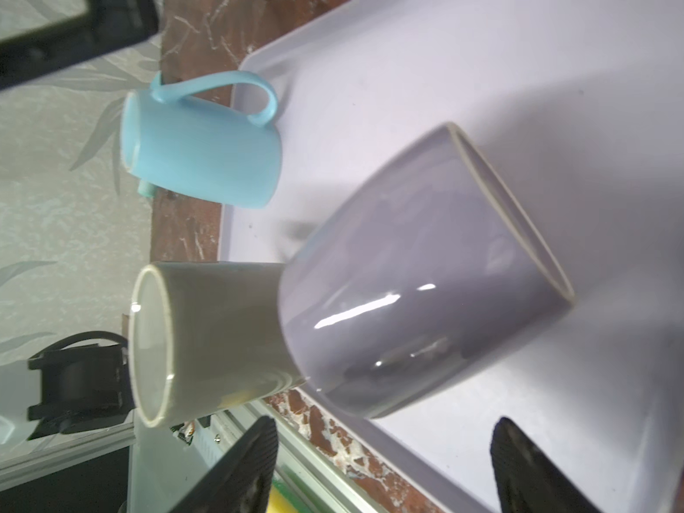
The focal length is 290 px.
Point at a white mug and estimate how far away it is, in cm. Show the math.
Location: (209, 359)
Edges: (196, 263), (221, 409)
Size in the image = sqrt((221 - 196)^2 + (409 - 263)^2) = 148 px
Real size: about 7.1 cm
Depth = focal length * real size / size in the image = 290 * 7.1 / 148 = 13.9 cm
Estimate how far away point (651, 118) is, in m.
0.111
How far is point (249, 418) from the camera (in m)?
0.314
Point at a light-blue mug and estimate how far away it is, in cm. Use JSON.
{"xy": [198, 149], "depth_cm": 23.1}
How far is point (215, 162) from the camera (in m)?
0.242
